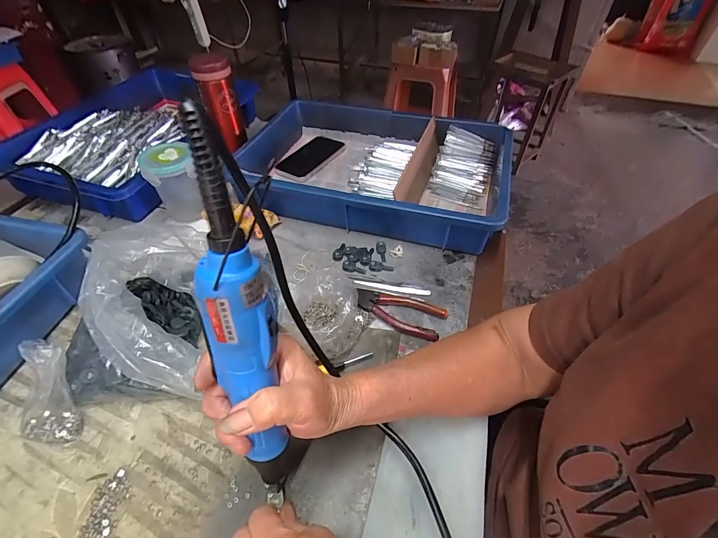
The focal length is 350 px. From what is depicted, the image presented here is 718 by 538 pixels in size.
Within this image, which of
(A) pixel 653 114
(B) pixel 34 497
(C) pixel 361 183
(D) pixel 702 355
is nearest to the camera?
(D) pixel 702 355

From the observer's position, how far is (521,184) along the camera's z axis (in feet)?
4.920

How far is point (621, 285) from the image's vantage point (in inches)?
9.13

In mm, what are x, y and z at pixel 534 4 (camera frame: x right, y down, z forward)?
(639, -962, 1260)

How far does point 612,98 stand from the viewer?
1.768 metres

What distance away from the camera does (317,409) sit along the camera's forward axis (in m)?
0.231

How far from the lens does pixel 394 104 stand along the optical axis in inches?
65.09

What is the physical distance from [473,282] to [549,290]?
0.890 metres

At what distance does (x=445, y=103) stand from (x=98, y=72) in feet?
5.750

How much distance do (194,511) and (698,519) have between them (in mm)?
346

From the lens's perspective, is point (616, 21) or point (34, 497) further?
point (616, 21)

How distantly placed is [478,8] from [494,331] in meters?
1.373

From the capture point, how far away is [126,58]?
1.803m

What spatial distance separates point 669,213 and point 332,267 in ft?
5.165

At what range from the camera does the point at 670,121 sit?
163.8 cm

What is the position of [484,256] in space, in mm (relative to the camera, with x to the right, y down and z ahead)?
(175, -18, 484)

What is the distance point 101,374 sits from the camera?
0.347 metres

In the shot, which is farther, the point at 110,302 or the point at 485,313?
the point at 485,313

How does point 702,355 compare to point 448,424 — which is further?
point 448,424

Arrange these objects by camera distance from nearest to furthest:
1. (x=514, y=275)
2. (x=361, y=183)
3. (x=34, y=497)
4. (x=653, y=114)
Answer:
1. (x=34, y=497)
2. (x=361, y=183)
3. (x=514, y=275)
4. (x=653, y=114)

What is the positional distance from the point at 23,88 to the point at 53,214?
136.9 cm

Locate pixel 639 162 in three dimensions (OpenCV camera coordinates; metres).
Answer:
(1.278, -0.486, 1.576)

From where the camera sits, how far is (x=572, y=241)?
1308mm
